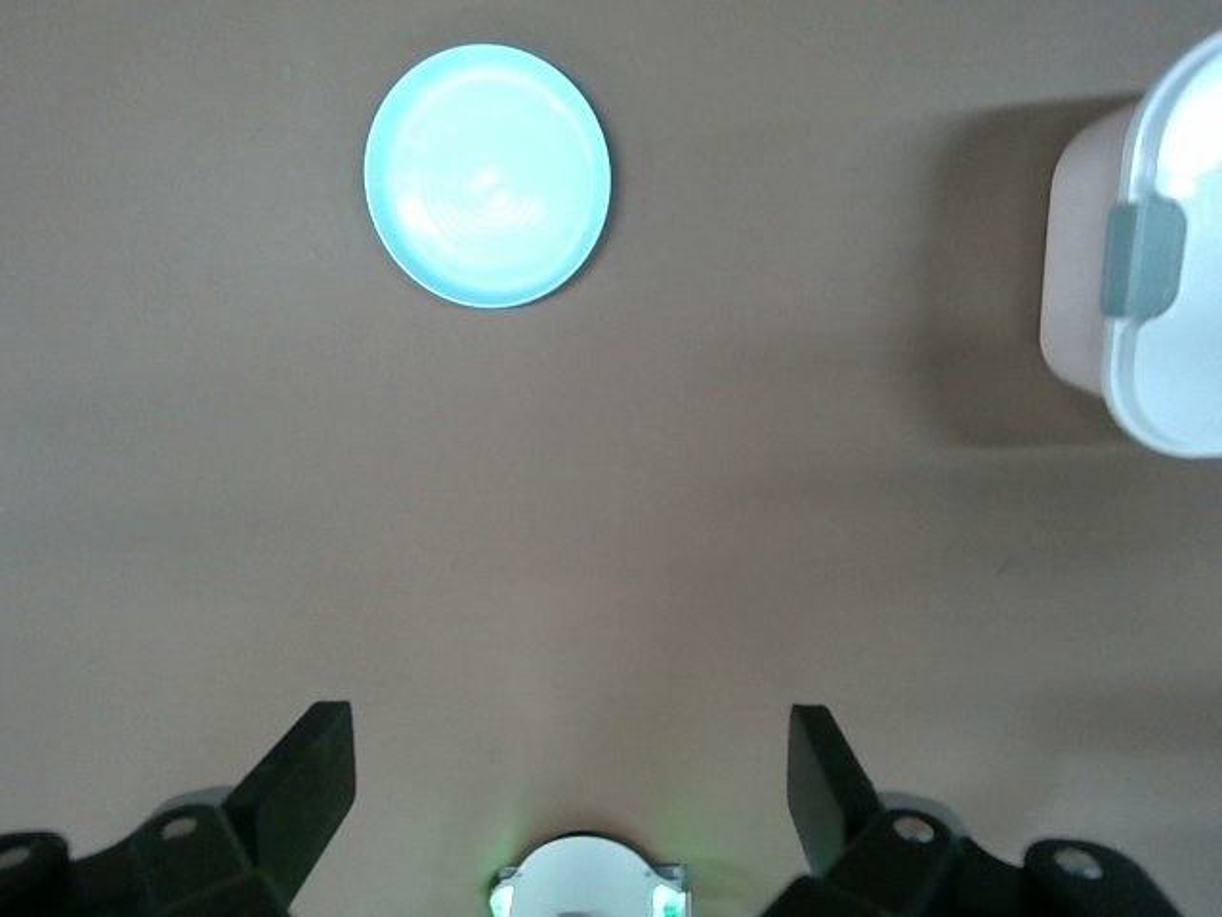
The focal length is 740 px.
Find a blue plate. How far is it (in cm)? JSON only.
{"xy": [485, 153], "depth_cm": 55.2}
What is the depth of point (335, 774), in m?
0.143
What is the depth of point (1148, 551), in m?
0.619
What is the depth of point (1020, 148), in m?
0.541
